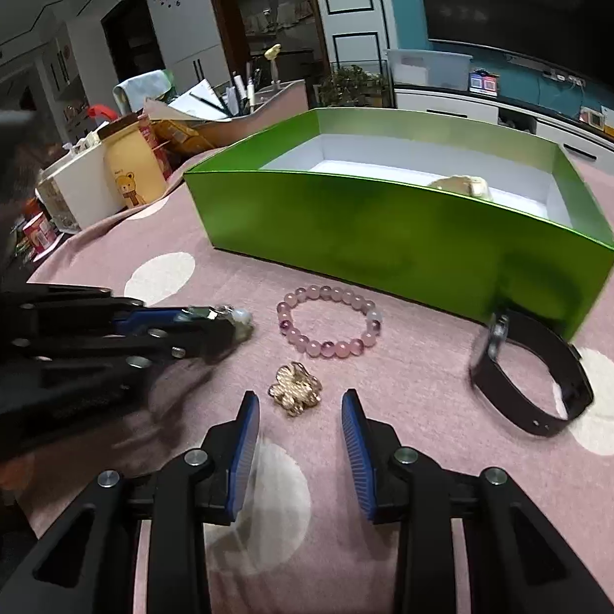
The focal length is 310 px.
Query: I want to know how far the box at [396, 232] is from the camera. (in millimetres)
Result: approx. 144 mm
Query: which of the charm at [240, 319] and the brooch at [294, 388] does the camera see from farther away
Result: the charm
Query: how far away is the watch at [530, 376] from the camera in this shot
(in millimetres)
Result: approx. 126 mm
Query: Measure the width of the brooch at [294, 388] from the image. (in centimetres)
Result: approx. 2.4 cm
